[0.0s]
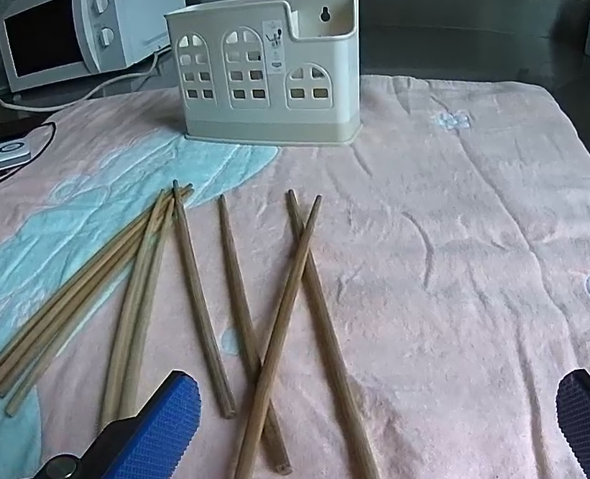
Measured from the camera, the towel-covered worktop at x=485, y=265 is 10 inches away.
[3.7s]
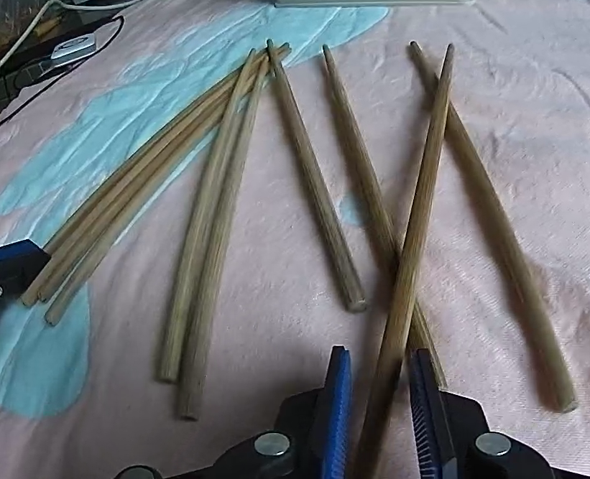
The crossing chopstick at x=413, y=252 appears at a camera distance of 6 inches.
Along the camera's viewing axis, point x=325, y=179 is 8 inches out.
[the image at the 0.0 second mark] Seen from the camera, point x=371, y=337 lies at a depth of 9 inches.
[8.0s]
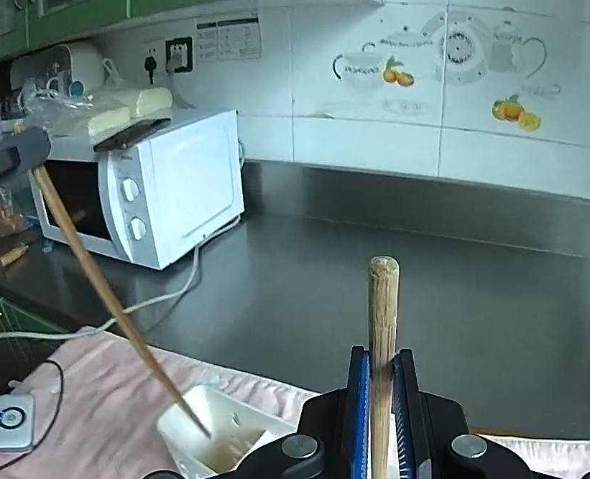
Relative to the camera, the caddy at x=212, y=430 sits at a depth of 13 inches.
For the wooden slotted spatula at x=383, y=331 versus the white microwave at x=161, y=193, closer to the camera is the wooden slotted spatula.
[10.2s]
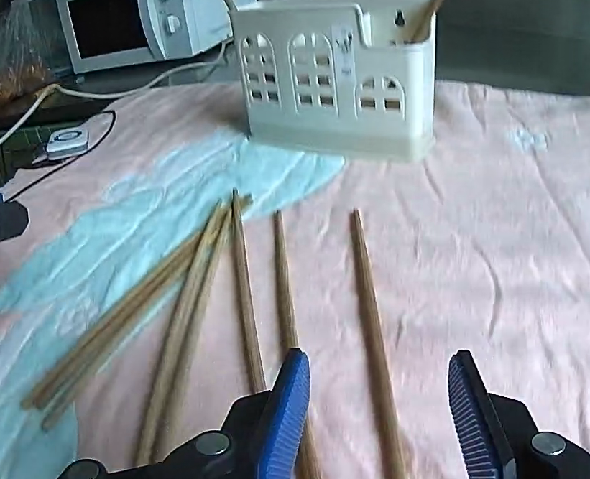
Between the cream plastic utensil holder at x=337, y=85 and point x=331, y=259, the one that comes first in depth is point x=331, y=259.
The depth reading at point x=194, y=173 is 17 inches.
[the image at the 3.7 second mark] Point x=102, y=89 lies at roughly 15 inches from the camera.
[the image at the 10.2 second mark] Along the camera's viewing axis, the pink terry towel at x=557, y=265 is 10 inches out.
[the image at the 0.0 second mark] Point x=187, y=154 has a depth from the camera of 18 inches.
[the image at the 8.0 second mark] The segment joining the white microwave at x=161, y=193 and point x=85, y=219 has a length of 9 inches.
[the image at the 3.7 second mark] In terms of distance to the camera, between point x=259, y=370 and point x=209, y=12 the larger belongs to point x=209, y=12.
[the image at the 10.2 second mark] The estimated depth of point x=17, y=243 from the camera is 16 inches.
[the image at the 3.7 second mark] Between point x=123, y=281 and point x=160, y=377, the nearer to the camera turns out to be point x=160, y=377.
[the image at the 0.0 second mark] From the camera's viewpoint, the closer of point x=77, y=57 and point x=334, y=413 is point x=334, y=413.
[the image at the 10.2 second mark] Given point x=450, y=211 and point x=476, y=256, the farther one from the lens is point x=450, y=211.
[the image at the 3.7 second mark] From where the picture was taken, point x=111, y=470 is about 5 inches away.
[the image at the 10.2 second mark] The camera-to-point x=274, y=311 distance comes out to 11 inches.
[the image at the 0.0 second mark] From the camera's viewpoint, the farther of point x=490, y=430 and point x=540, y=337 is point x=540, y=337.
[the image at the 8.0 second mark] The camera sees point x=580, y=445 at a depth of 15 inches.
